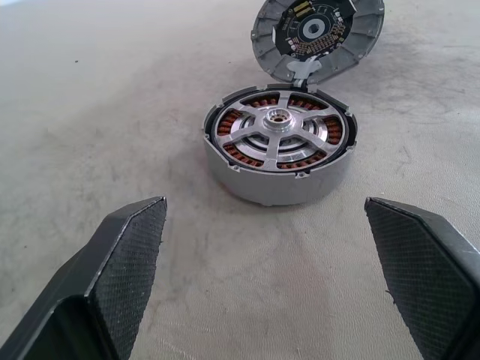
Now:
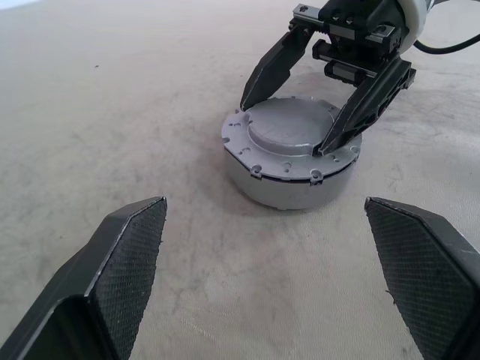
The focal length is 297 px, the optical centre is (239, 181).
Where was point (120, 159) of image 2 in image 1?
[96, 157]
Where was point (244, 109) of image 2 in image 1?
moved
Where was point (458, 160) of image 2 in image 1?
[474, 138]
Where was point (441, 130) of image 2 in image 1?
[451, 107]
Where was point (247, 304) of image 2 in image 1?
[235, 316]
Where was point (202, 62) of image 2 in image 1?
[188, 51]
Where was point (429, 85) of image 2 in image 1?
[434, 60]
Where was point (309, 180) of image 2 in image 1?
moved
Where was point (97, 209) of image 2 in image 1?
[67, 213]
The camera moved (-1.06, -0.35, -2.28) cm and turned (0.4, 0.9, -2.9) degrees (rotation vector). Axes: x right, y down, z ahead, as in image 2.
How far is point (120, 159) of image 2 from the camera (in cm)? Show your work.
Match in image 1: (96, 157)
Lens distortion: small
Without the rotation = (96, 157) rotated by (-0.4, -0.9, 2.9) degrees = (92, 152)
Disparity in x = 92 - 120 = -28 px
Pixels from centre = 92 - 239 = -147 px
Depth = (focal length * move right - pixels from centre * move ahead) / disparity = (297 * (-1.06) - (-147) * (-2.28)) / (-28) = (-314.82 - 335.16) / (-28) = -649.98 / (-28) = 23.2 cm
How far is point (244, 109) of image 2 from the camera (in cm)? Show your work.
Match in image 1: it moved, so can't triangulate
Depth ≈ 21.2 cm
